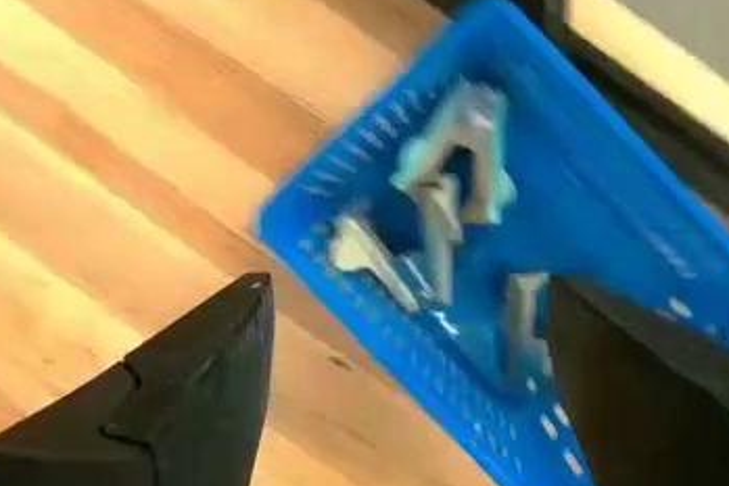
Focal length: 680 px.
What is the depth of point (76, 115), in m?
0.285
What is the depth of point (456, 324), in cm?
28.3
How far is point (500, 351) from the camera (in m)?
0.282
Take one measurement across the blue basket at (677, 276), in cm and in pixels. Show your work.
True size ≈ 11.4 cm
Opposite edges: (406, 389), (653, 152)
Size in pixels = √((653 - 406)² + (389 - 152)²) = 342 px
